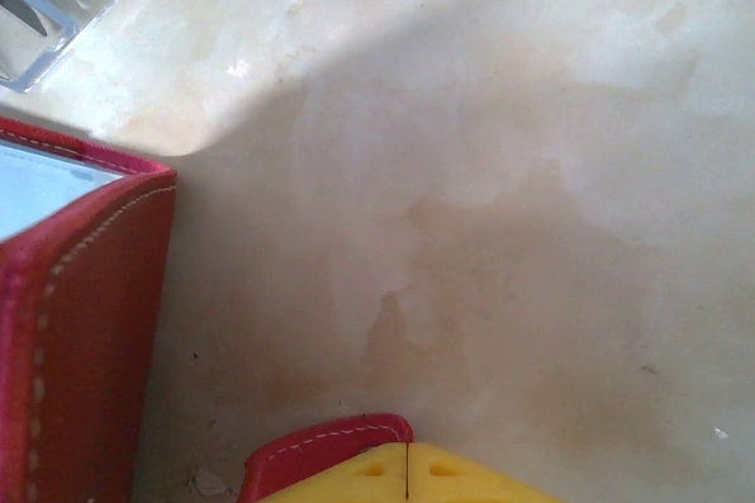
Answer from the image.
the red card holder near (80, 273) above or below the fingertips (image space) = above
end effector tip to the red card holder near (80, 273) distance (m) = 0.06
